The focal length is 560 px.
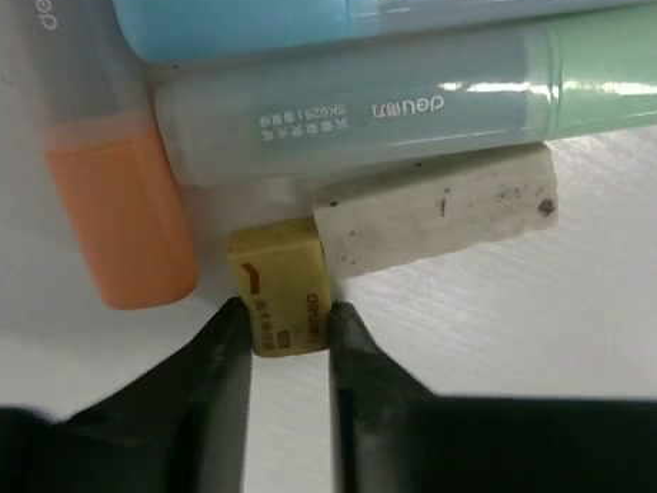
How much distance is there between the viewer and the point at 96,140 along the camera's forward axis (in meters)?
0.107

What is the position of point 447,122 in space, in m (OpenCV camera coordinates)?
(0.024, -0.025, 0.112)

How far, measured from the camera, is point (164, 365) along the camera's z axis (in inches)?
3.84

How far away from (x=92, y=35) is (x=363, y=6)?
1.94 inches

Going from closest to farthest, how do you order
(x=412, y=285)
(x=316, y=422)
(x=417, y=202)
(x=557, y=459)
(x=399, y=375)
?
(x=557, y=459), (x=399, y=375), (x=417, y=202), (x=412, y=285), (x=316, y=422)

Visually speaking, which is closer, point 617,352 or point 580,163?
point 580,163

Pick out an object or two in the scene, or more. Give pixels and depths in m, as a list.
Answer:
- green highlighter (422, 112): 0.110 m
- orange highlighter (120, 220): 0.115 m
- table (593, 370): 0.168 m
- grubby white eraser (436, 215): 0.126 m

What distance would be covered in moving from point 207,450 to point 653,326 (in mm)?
134

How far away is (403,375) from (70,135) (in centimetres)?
7.7

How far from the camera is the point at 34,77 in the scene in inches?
4.06

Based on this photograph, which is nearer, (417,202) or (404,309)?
(417,202)

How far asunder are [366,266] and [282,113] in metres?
0.041

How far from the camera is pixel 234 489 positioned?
0.117 m

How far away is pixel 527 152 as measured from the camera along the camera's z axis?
12.1 centimetres

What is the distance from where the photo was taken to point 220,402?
97 millimetres

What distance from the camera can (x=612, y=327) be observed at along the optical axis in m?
0.160

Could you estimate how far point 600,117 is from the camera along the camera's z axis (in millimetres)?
112

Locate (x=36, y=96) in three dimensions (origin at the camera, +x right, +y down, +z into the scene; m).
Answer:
(-0.056, -0.029, 0.105)
